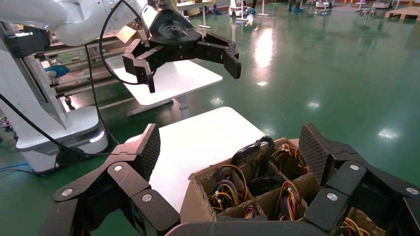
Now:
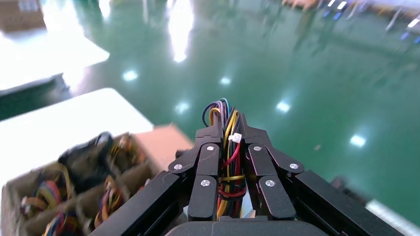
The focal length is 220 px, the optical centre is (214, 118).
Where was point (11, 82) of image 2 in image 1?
[154, 100]
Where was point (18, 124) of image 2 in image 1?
[163, 133]
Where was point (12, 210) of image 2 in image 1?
[205, 201]
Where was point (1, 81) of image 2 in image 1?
[148, 100]
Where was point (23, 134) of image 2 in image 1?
[168, 142]
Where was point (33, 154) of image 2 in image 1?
[177, 160]
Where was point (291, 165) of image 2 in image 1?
on the gripper
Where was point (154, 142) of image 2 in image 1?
hidden
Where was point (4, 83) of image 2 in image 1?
[150, 101]
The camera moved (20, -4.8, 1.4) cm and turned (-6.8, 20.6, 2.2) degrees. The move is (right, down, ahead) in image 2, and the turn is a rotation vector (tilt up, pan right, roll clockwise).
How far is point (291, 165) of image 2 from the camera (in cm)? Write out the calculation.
Same point in image 1: it moves with the camera, so can't triangulate
Depth ≈ 10.3 cm
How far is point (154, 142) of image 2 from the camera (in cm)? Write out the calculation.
Same point in image 1: hidden, so can't triangulate
Depth ≈ 55.5 cm
